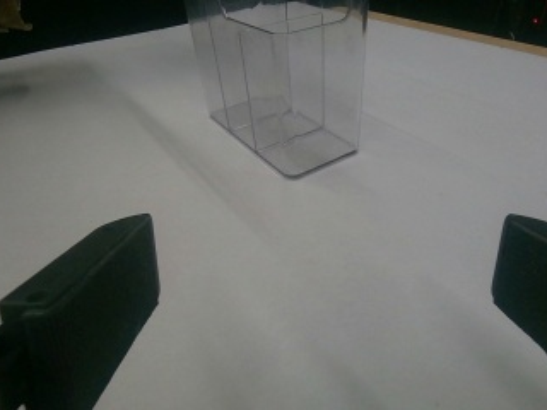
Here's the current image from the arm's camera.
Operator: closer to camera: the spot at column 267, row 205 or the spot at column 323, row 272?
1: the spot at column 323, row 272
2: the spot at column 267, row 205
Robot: 1
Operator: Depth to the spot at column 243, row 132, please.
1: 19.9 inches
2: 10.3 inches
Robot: 2
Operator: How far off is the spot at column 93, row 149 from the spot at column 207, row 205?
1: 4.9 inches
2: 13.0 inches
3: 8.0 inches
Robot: 1
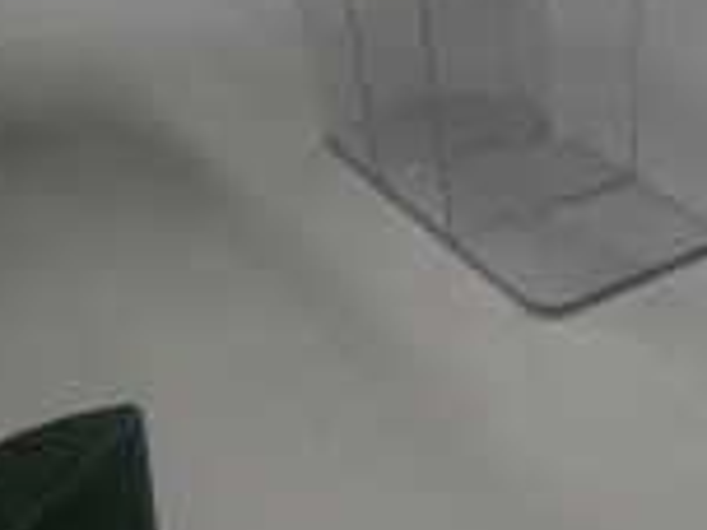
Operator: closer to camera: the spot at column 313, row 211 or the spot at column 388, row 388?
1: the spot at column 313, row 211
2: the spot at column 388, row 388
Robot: 2
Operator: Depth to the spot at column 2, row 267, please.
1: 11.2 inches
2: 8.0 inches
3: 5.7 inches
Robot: 1
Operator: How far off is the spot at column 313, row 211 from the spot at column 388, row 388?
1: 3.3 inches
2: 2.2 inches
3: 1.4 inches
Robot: 1
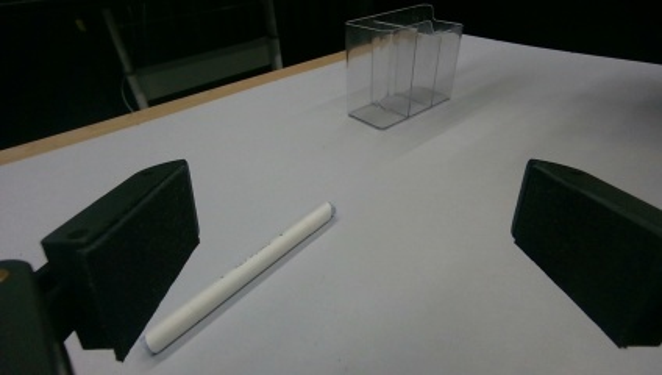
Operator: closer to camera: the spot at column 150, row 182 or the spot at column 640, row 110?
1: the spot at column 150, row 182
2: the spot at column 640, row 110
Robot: 1
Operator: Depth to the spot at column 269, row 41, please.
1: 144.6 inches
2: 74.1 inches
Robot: 2
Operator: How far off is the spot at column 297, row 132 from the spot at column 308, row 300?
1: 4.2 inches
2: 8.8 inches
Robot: 2
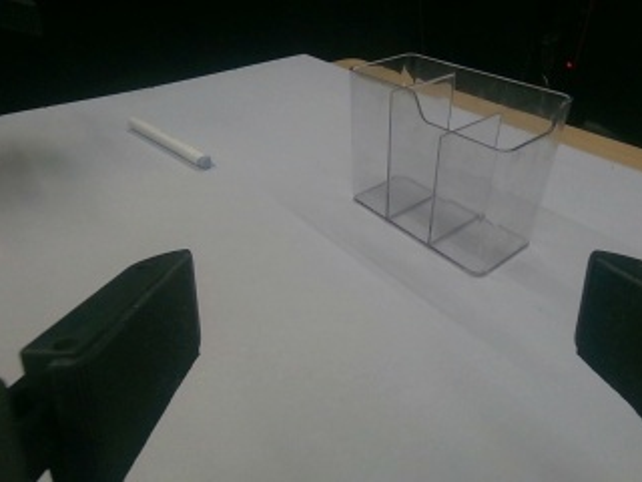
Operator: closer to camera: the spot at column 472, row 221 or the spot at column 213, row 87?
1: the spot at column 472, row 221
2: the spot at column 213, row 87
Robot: 1
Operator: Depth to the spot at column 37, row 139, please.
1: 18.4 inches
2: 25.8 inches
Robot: 1
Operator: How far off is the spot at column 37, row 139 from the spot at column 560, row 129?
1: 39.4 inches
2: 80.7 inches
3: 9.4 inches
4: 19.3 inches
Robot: 4
